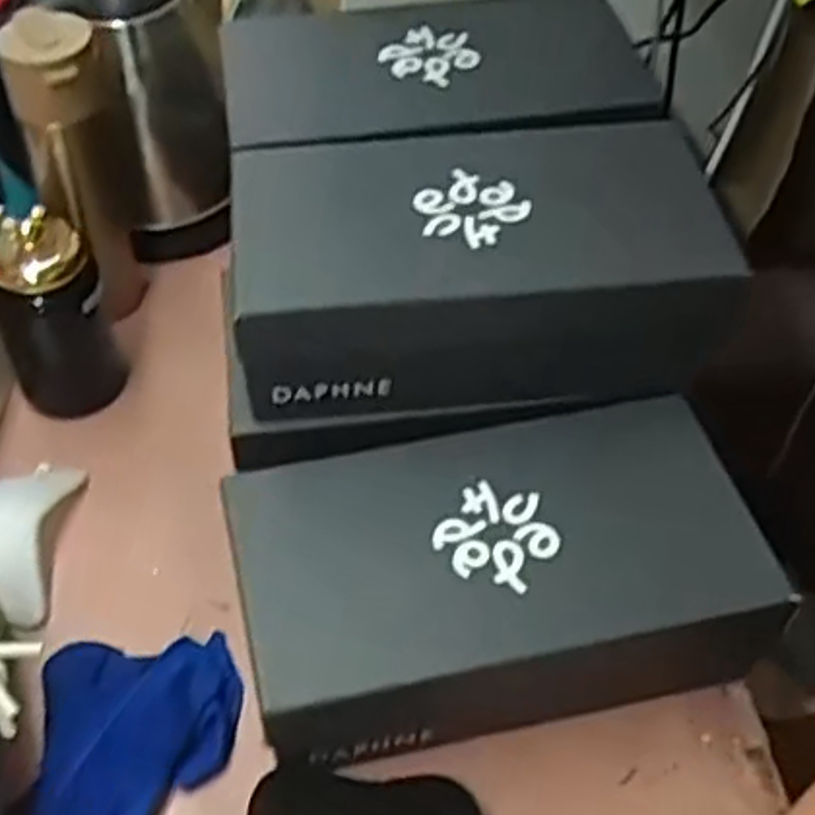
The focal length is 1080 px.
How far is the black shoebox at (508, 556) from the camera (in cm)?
65.8
